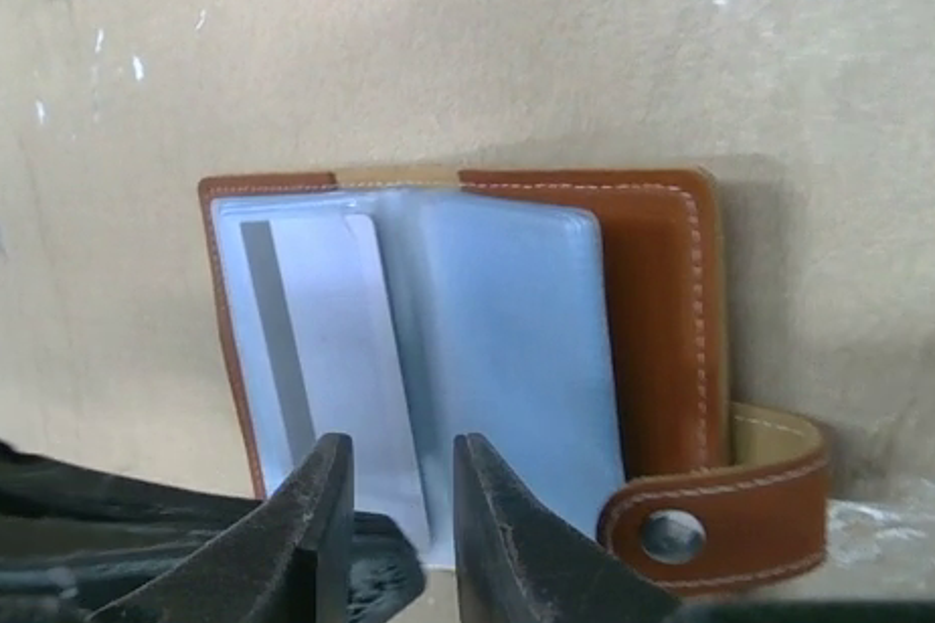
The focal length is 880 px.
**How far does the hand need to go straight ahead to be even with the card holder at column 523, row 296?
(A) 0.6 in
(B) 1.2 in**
B

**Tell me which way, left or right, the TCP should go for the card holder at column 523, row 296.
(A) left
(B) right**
B

